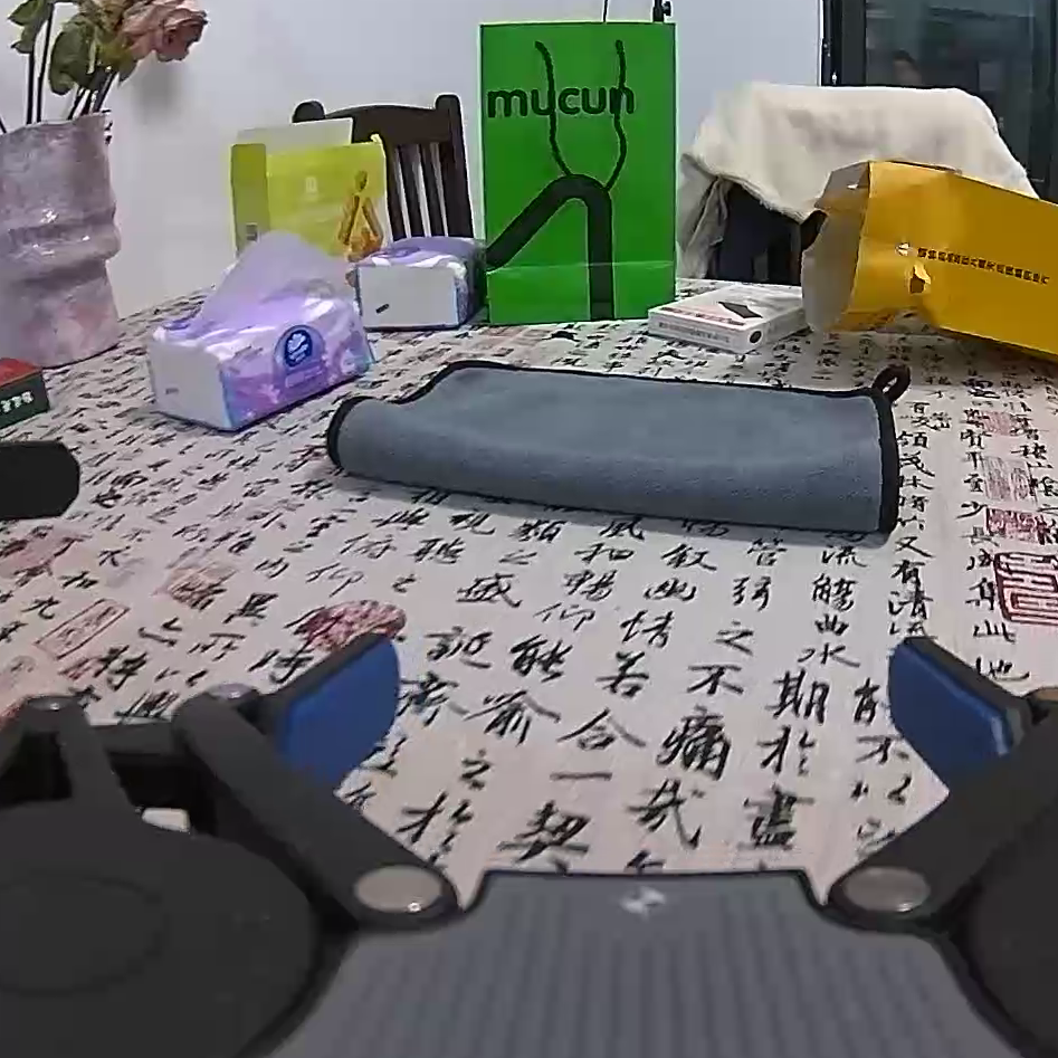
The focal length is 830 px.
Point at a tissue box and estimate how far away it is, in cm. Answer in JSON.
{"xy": [418, 282], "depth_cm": 70.5}
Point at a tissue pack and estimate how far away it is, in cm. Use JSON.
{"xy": [275, 336], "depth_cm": 51.5}
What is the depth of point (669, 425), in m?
0.446
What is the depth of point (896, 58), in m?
2.016
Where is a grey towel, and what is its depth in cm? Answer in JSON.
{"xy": [554, 437], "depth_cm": 42.6}
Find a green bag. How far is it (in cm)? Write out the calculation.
Pixel: (579, 99)
Opposite edges: (482, 174), (673, 170)
Size in the image = √((673 - 482)² + (174 - 170)²) = 191 px
True size ≈ 16.9 cm
Distance from the camera = focal length · true size / size in the image = 830 · 16.9 / 191 = 73.4 cm
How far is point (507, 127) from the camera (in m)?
0.678
